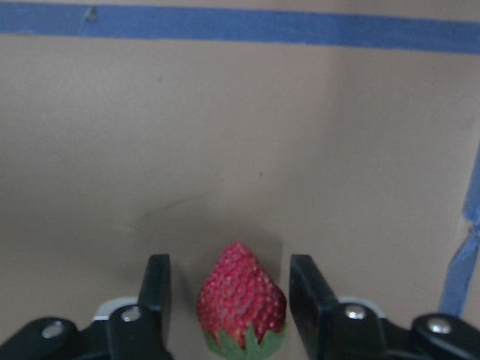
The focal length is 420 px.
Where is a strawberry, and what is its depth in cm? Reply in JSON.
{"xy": [242, 306], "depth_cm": 13.5}
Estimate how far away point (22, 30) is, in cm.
13.4
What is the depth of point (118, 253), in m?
0.156
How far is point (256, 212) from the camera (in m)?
0.150
